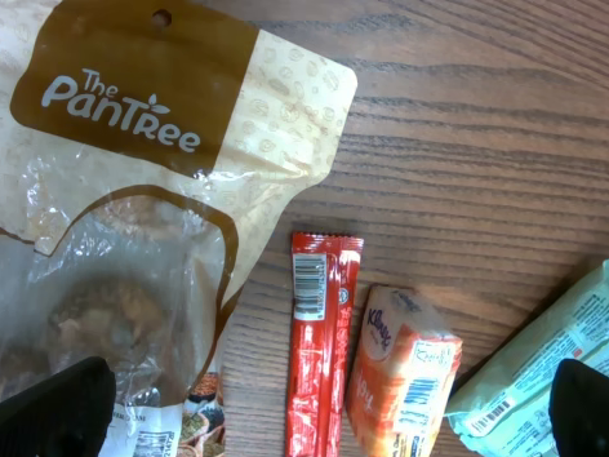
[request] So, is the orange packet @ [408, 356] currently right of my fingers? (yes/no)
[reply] Yes
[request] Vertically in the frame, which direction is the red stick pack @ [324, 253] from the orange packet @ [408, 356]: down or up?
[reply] Up
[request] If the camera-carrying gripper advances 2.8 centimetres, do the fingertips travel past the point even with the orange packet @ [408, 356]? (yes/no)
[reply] No
